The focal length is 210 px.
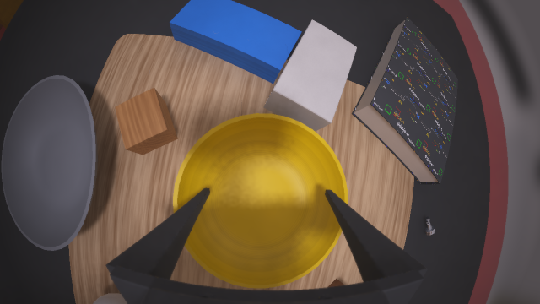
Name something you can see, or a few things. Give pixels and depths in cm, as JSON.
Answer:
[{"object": "bowl", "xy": [261, 200], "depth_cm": 16.1}, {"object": "bolt", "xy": [429, 228], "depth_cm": 19.5}, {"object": "book", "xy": [412, 103], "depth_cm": 17.8}, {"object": "block", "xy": [145, 122], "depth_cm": 12.1}]

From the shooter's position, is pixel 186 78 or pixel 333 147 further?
pixel 333 147

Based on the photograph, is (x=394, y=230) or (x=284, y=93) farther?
(x=394, y=230)

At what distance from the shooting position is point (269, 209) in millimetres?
161

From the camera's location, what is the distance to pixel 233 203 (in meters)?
0.156

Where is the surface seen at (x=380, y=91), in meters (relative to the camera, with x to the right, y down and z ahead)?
(0.103, -0.056, 0.168)

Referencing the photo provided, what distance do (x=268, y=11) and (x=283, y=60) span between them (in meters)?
0.089

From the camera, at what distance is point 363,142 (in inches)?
7.59

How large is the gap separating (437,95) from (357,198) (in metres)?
0.172

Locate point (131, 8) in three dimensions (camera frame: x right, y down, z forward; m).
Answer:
(-0.159, -0.165, 0.158)

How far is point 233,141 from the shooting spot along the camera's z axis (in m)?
0.151

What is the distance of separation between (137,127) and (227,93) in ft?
0.263

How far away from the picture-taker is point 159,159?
151 mm

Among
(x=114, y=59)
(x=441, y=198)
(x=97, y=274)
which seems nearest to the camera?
(x=97, y=274)

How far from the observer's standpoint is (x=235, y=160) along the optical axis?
15.9cm

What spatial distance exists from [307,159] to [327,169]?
1.8 centimetres

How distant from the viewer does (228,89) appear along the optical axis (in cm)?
17.0

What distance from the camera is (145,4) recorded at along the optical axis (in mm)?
163
